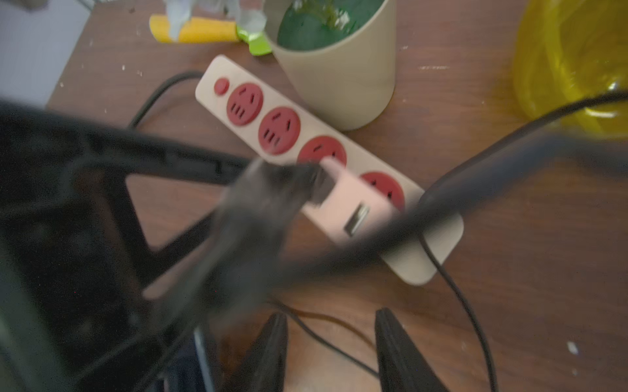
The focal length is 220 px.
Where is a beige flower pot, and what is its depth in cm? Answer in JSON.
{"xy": [341, 76], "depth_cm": 14.3}
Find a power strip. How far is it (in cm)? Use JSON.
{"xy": [286, 135], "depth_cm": 16.7}
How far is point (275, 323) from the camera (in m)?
0.082
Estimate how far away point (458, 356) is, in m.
0.127
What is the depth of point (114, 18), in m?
0.393
